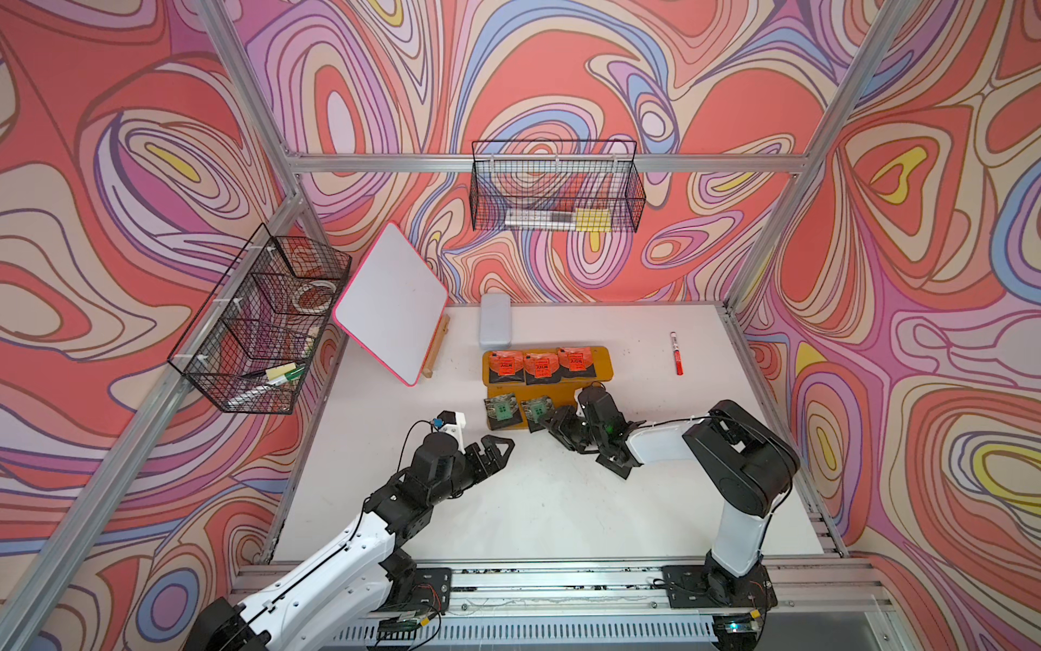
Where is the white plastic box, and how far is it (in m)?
(496, 308), 1.193 m
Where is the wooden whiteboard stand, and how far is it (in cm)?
(437, 349), 105.4 cm
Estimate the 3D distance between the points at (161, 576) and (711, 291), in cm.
141.0
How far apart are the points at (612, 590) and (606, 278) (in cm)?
80.4
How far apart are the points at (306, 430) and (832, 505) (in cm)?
125.0
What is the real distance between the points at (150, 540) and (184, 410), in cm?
19.2
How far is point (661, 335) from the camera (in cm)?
114.8
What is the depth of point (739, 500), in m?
0.51
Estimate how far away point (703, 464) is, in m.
0.53
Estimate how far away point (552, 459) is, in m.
0.92
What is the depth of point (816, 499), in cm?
90.7
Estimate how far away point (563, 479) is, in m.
0.89
